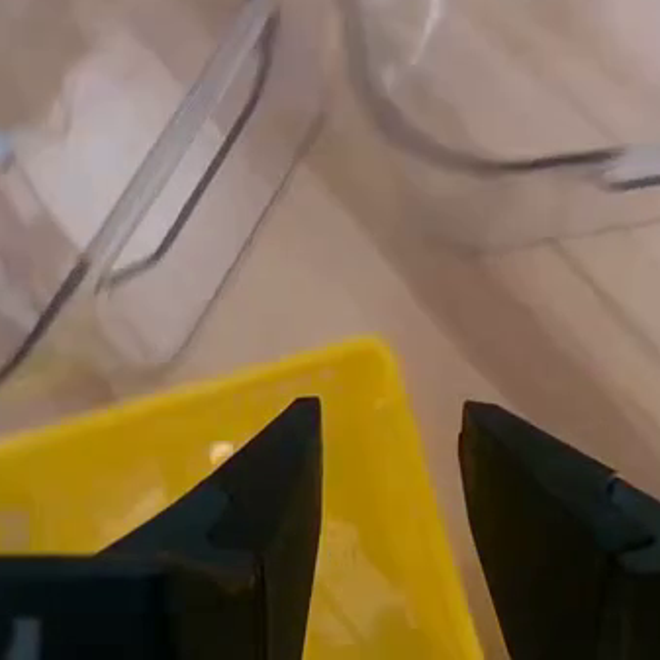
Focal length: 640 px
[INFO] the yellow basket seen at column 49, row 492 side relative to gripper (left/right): left
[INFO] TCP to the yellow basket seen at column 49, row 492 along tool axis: 88 mm
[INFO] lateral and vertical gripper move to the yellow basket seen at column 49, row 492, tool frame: 111 mm to the left; 81 mm down
